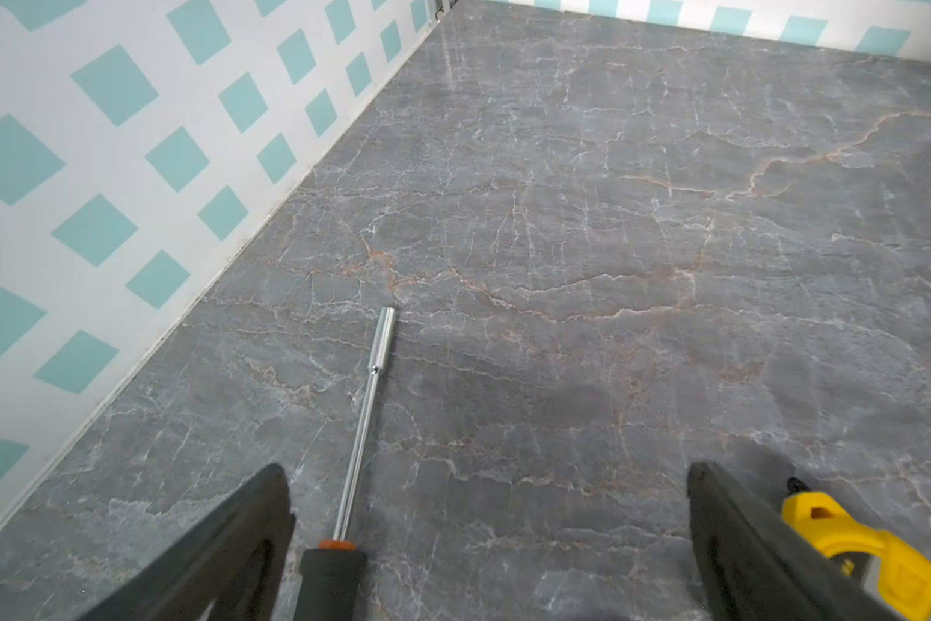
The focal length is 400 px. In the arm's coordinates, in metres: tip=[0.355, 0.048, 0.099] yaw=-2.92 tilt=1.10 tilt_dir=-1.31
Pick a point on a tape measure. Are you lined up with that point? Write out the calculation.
Tape measure: at (863, 550)
Spot straight below the gripper: (500, 529)
Gap right in the image: about 0.120 m
Gap up in the image: about -0.009 m
Image right, in the arm's axes = (cos(yaw), sin(yaw)) = (cos(-2.92), sin(-2.92)) = (-0.976, -0.220)
Image up, in the arm's axes = (-sin(yaw), cos(yaw)) = (0.220, -0.976)
Move = gap right * image right + gap up * image up = 0.120 * (-0.976, -0.220) + (-0.009) * (0.220, -0.976) = (-0.119, -0.018) m
Goal = tip + move = (0.355, 0.048) + (-0.119, -0.018) = (0.236, 0.030) m
Distance to move = sqrt((-0.119)^2 + (-0.018)^2) = 0.120 m
Lined up (within 0.02 m)? 0.120 >= 0.02, so no
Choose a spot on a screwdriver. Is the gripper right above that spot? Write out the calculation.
Screwdriver: at (367, 405)
Spot straight below the gripper: (500, 529)
Gap right in the image: about -0.060 m
Gap up in the image: about 0.046 m
Image right, in the arm's axes = (cos(yaw), sin(yaw)) = (cos(-2.92), sin(-2.92)) = (-0.976, -0.220)
Image up, in the arm's axes = (-sin(yaw), cos(yaw)) = (0.220, -0.976)
Move = gap right * image right + gap up * image up = -0.060 * (-0.976, -0.220) + 0.046 * (0.220, -0.976) = (0.069, -0.032) m
Goal = tip + move = (0.355, 0.048) + (0.069, -0.032) = (0.424, 0.016) m
Distance to move = sqrt(0.069^2 + (-0.032)^2) = 0.076 m
Lined up (within 0.02 m)? 0.076 >= 0.02, so no
